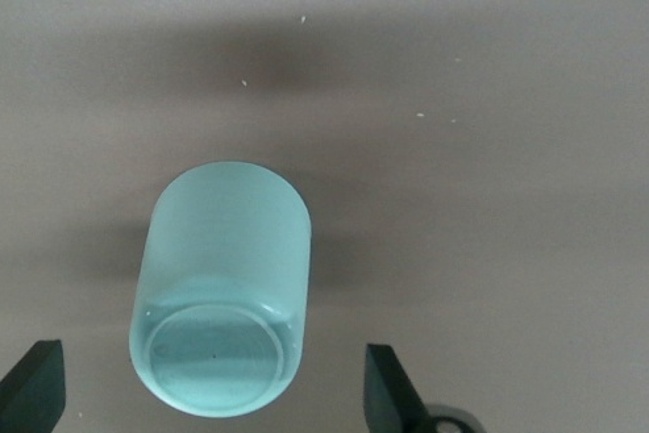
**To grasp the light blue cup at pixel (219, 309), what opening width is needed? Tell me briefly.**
Close to 5.9 centimeters.

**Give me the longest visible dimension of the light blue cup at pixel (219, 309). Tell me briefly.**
I'd put the light blue cup at pixel (219, 309) at 10.2 centimeters.

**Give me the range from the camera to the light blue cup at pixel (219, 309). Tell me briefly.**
Estimated at 15.5 centimeters.

